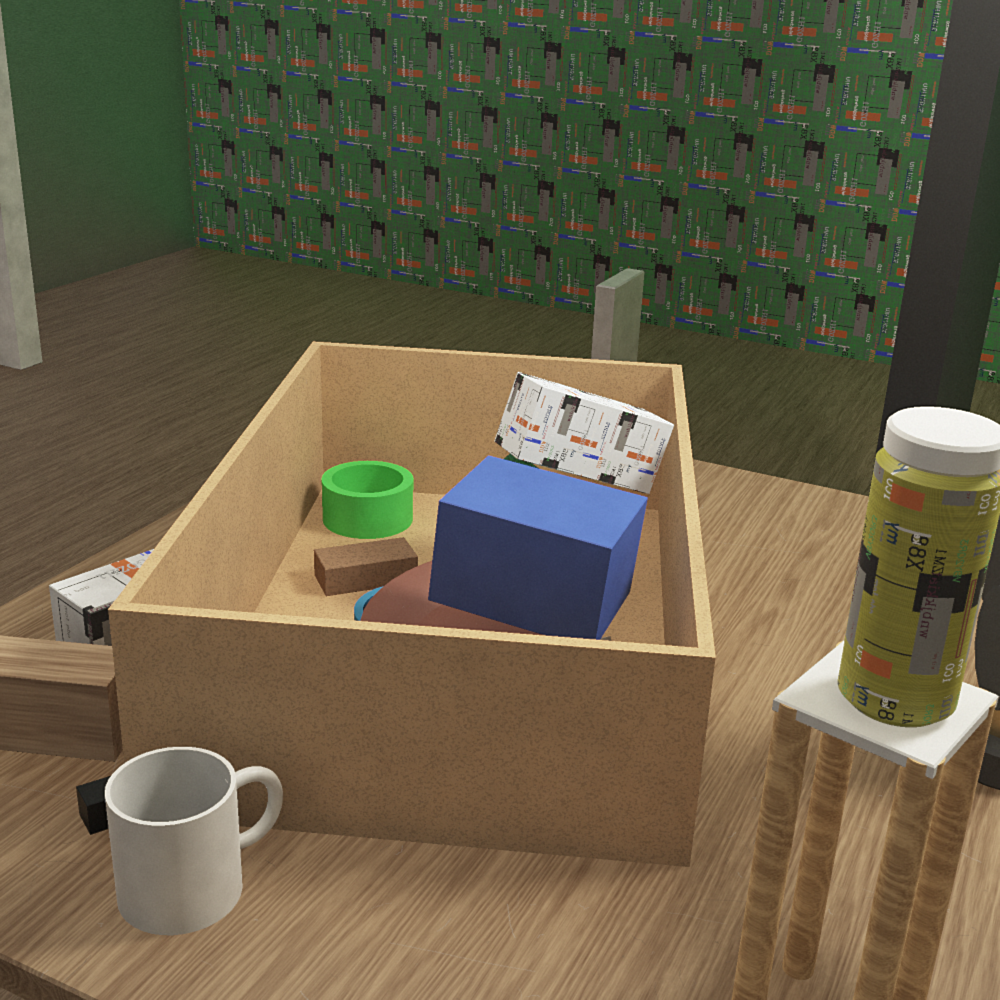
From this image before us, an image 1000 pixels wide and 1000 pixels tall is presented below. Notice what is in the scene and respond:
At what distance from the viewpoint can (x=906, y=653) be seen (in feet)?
2.015

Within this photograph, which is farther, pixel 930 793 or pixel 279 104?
pixel 279 104

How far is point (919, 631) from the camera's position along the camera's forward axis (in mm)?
608

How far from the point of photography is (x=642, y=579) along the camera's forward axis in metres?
1.268

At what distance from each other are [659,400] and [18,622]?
68.1 centimetres

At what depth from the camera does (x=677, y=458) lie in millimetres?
1160

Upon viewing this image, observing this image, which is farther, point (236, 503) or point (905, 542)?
point (236, 503)

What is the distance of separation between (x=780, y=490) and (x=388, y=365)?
1.581 feet

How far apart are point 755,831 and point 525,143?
3846 millimetres

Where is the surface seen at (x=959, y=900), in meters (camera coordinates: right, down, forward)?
(0.312, 0.272, 0.865)

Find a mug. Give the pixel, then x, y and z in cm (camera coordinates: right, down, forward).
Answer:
(184, 854), at (-19.5, 21.9, 78.6)

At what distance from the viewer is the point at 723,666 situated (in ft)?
3.705

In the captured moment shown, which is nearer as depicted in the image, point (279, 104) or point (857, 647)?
point (857, 647)

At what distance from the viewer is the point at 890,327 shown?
4.124 metres

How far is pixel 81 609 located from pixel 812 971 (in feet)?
2.029

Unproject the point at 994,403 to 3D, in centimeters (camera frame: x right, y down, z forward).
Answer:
(150.0, -29.3, 385.9)

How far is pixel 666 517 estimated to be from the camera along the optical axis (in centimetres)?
126.0

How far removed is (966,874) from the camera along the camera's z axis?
890mm
